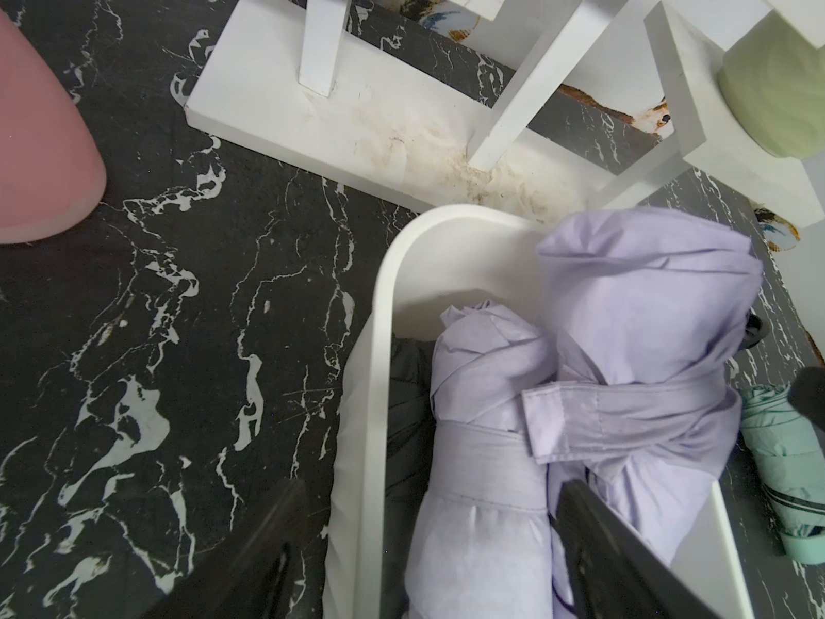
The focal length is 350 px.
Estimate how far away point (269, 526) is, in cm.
8.0
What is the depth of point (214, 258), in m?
0.224
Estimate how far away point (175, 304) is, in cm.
20.7
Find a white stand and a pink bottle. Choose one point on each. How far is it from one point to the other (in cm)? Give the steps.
White stand: at (580, 24), depth: about 22.2 cm
Pink bottle: at (27, 168), depth: about 15.8 cm
Offset in the image plane: about 30.2 cm
Depth offset = 22.2 - 15.8 = 6.4 cm
Straight-line distance = sqrt(offset in the image plane^2 + depth offset^2) = sqrt(30.2^2 + 6.4^2) = 30.9 cm
